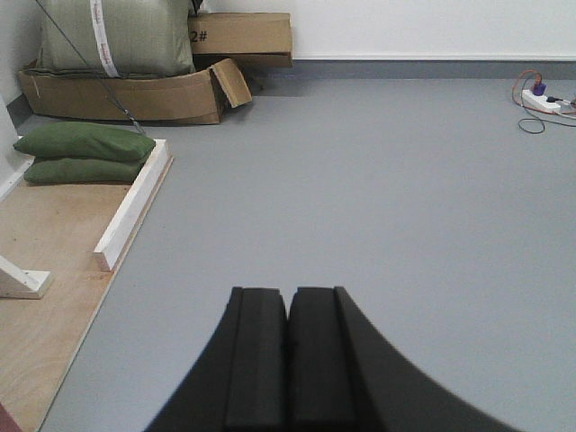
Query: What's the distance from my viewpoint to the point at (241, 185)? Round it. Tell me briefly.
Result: Maybe 1.7 m.
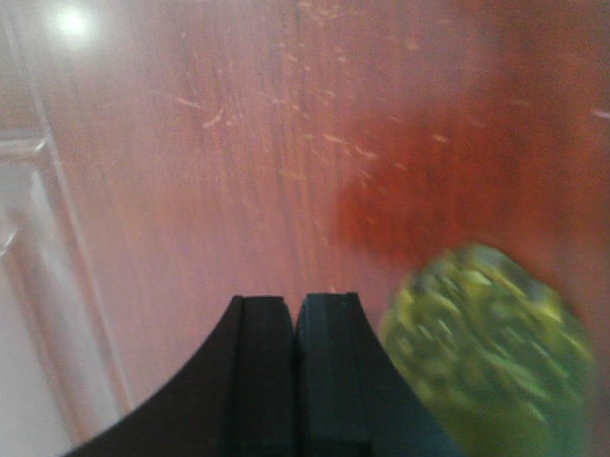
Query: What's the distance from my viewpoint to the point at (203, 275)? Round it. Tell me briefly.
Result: Maybe 0.2 m.
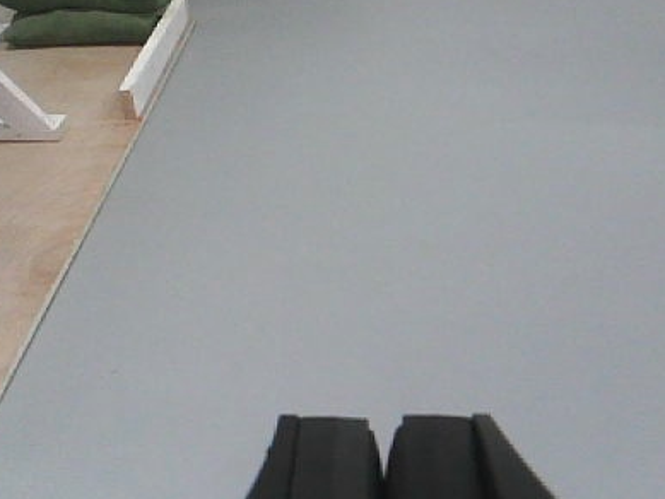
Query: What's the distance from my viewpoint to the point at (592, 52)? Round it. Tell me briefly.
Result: Maybe 2.4 m.
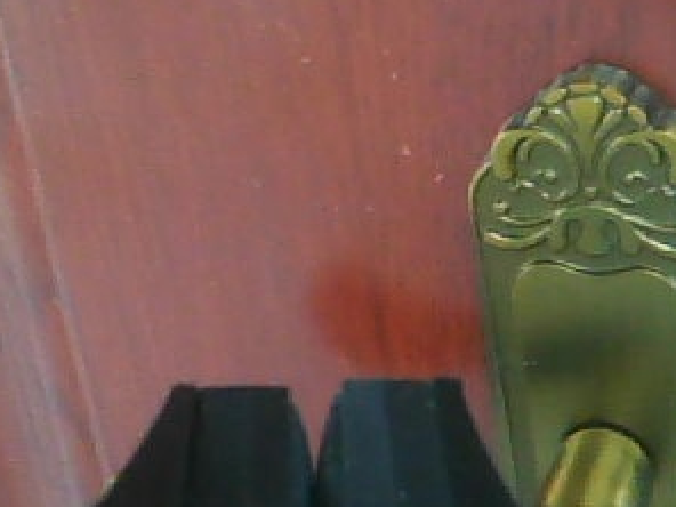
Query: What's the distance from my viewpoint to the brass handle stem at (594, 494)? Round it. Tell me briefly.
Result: Maybe 0.2 m.
